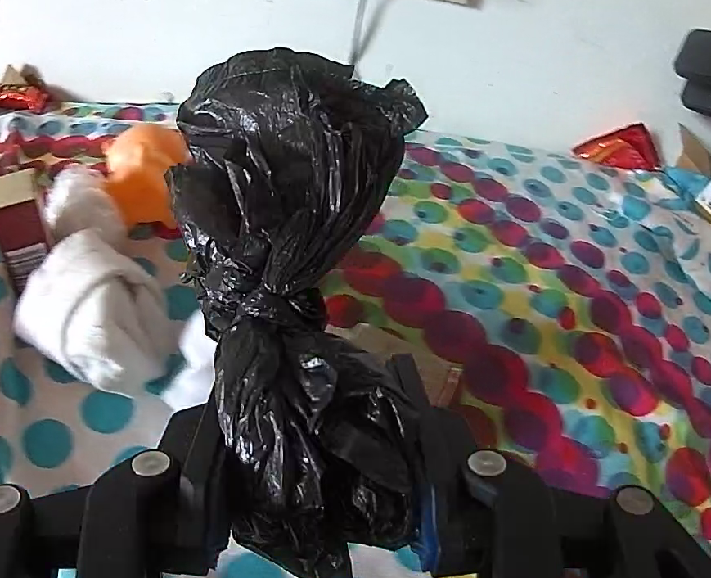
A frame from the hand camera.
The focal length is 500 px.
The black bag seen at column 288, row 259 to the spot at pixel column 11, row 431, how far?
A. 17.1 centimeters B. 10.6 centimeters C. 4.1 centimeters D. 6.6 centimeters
A

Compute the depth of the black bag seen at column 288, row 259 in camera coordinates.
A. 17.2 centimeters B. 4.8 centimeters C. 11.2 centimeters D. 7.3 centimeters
C

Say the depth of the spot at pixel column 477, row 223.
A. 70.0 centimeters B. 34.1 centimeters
B

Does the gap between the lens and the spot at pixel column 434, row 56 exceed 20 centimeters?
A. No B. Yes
B

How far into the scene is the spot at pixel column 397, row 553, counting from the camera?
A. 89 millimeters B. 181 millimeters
B

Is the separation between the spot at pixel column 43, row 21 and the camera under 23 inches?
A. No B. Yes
B

